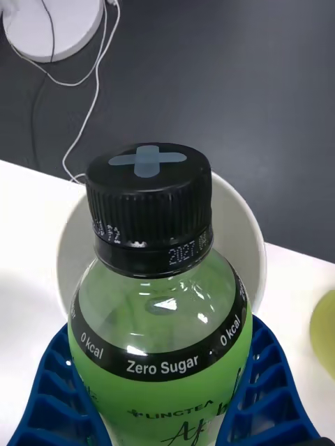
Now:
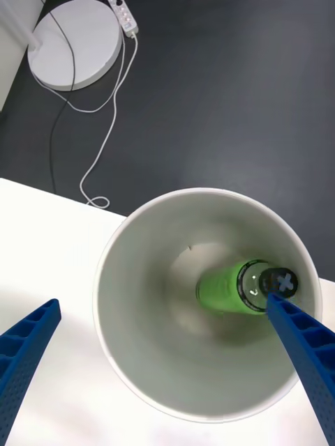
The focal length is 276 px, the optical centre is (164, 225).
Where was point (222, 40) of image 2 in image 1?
[208, 9]
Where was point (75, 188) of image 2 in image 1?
[58, 165]
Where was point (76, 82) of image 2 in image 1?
[56, 53]
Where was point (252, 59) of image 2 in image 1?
[239, 30]
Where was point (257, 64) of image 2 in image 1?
[243, 35]
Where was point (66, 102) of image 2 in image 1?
[46, 74]
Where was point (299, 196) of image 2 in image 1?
[281, 172]
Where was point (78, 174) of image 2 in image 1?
[61, 150]
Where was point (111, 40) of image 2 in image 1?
[92, 7]
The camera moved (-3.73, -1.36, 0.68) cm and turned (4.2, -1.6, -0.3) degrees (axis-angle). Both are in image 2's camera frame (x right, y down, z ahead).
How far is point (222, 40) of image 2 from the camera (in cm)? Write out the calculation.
Same point in image 1: (208, 9)
Lens distortion: too large to triangulate
Estimated depth ≈ 139.8 cm
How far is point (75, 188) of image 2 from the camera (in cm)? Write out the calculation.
Same point in image 1: (58, 165)
Lens distortion: small
With the camera's turn undone = (58, 165) rotated by (-4.2, 1.6, 0.3) degrees = (68, 186)
Parallax in x = 68 − 75 = -7 px, too small to triangulate
Estimated depth ≈ 139.2 cm
